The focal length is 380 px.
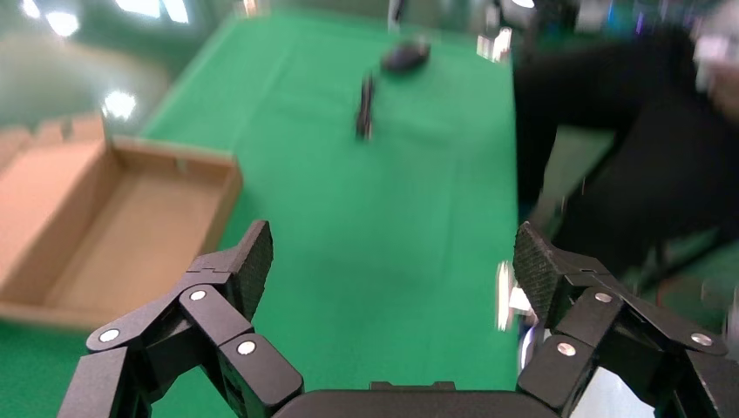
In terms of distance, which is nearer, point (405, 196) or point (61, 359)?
point (61, 359)

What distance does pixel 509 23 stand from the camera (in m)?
2.132

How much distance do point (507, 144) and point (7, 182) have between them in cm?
72.6

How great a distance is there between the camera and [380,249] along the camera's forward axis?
0.504 metres

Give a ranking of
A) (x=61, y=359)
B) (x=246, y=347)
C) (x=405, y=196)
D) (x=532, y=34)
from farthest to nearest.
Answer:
1. (x=532, y=34)
2. (x=405, y=196)
3. (x=61, y=359)
4. (x=246, y=347)

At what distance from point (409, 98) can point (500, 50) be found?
262mm

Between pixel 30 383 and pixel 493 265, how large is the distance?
21.21 inches

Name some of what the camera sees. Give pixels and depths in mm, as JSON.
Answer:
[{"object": "mouse", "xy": [405, 57], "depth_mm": 695}, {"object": "green cloth", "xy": [417, 174], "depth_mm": 578}, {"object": "box", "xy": [131, 157], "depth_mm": 527}]

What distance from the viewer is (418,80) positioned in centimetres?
70.1

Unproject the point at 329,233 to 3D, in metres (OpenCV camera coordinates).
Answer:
(-0.055, 0.027, 0.510)

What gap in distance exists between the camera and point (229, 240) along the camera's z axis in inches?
19.37

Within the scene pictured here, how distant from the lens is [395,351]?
0.435m

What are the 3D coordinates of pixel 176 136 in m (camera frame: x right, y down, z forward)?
(-0.299, -0.119, 0.582)

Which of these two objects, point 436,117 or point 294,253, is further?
point 436,117

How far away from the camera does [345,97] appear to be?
2.164 ft

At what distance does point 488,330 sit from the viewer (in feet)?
1.494

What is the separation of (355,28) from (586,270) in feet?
2.532

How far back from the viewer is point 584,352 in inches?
3.35
